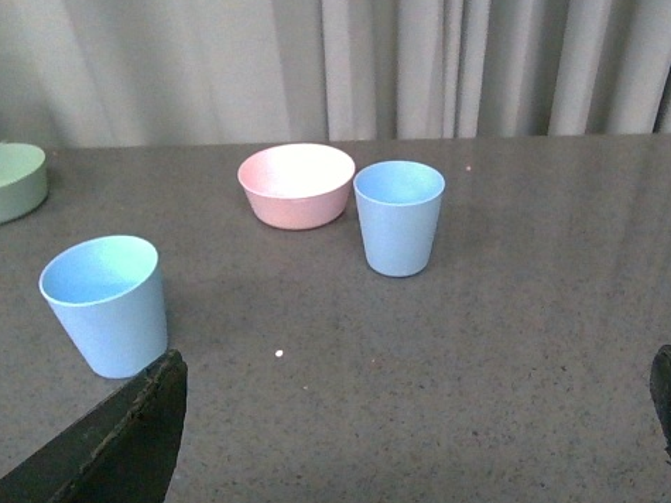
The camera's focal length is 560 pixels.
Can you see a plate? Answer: no
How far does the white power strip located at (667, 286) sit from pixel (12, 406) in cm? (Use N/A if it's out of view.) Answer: N/A
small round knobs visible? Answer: no
Where in the image can you see a pink bowl? (Use N/A if it's out of view.) Answer: (295, 185)
